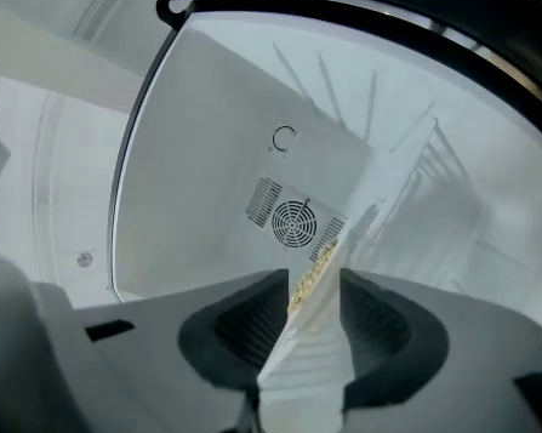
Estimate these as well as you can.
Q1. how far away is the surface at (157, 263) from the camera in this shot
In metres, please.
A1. 0.283 metres

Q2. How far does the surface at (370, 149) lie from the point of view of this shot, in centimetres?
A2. 23.1 centimetres

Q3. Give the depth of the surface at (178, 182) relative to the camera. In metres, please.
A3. 0.240 metres

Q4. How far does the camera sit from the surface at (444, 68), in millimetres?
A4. 44 millimetres

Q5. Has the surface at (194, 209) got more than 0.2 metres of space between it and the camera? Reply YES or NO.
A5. YES

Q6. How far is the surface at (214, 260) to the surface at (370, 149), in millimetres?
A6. 361 millimetres

